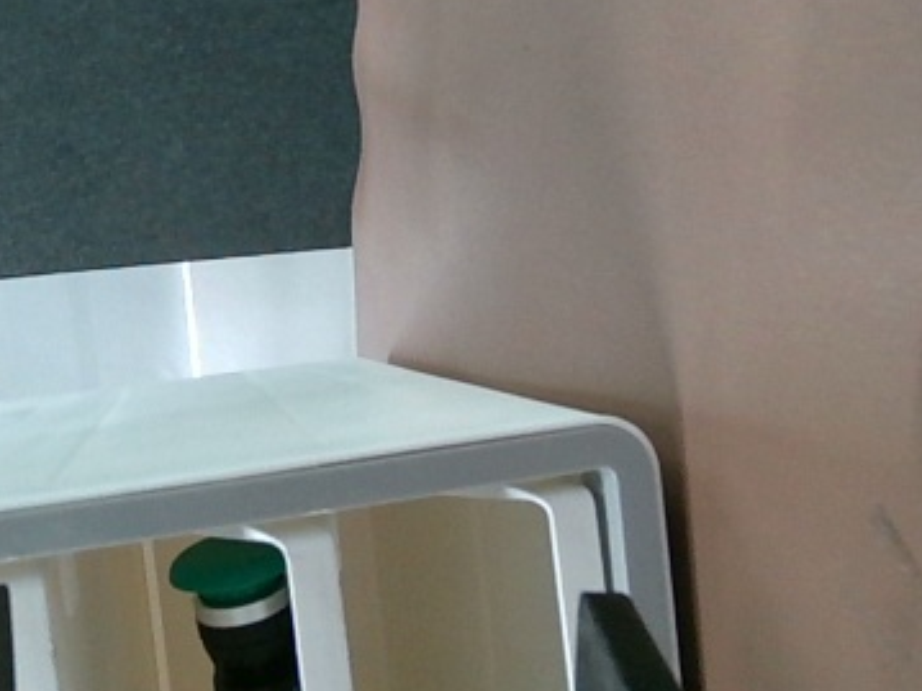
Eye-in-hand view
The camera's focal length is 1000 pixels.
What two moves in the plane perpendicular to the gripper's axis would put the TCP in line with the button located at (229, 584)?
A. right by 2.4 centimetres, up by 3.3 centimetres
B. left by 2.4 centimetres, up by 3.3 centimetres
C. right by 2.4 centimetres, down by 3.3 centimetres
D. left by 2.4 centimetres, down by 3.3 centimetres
D
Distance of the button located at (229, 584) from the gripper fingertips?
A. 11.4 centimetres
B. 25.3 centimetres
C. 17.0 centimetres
A
